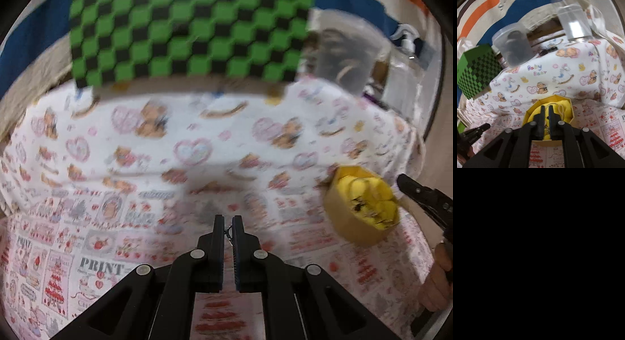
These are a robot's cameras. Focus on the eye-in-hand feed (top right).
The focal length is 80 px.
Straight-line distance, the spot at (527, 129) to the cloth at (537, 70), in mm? roughly 118 mm
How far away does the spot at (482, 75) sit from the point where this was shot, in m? roughly 0.185 m
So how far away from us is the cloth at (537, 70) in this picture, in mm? roughly 159 mm
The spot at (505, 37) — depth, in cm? roughly 14.4 cm
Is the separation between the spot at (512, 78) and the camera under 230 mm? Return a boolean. true
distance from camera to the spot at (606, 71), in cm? roughly 12.3 cm
